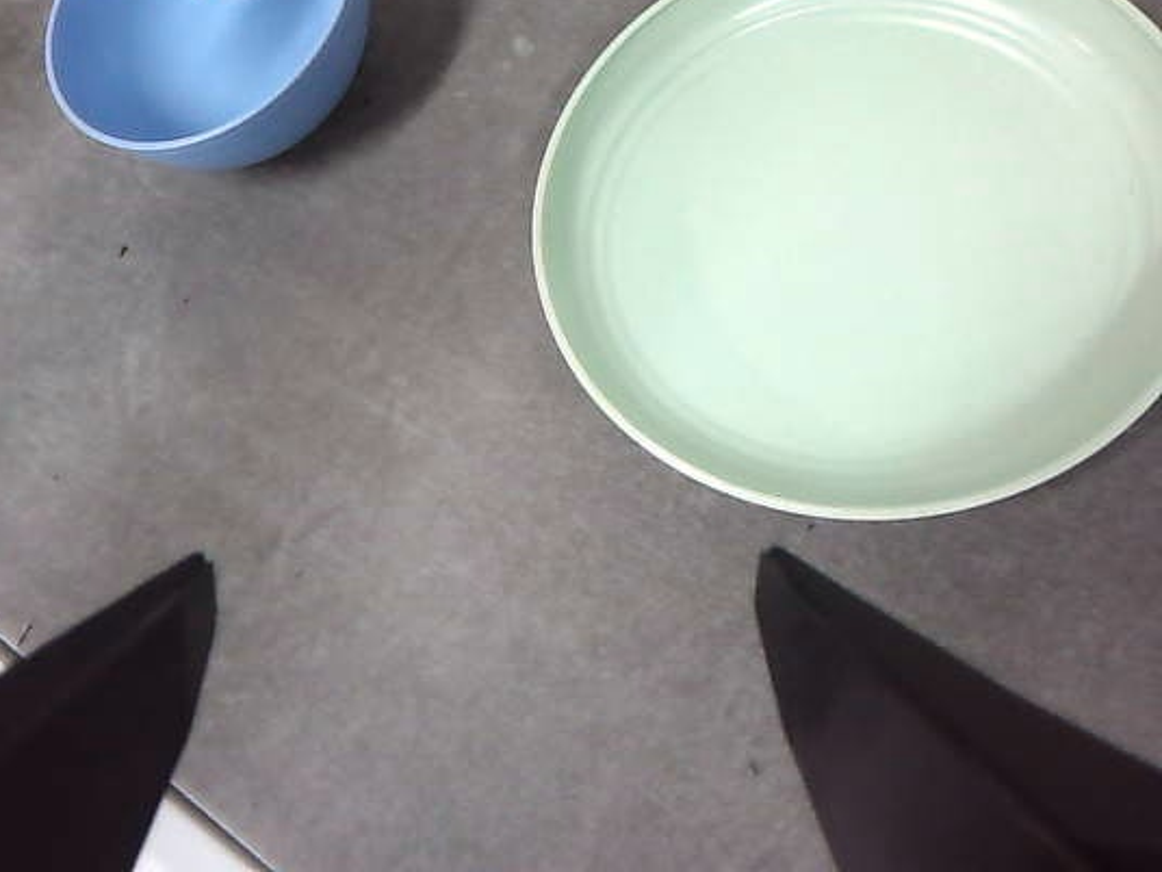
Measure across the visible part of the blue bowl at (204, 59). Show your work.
Real size ~ 13.0 cm
Edges: (53, 9), (367, 9)
Size in pixels = 367 - 53 = 314 px
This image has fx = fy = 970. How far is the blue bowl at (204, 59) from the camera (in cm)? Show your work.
Depth = focal length * real size / size in pixels = 970 * 13.0 / 314 = 40.2 cm
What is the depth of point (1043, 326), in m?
0.29
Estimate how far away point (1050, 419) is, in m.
0.27
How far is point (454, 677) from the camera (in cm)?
31.7
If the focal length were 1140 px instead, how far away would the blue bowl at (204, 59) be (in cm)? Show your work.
Depth = focal length * real size / size in pixels = 1140 * 13.0 / 314 = 47.2 cm
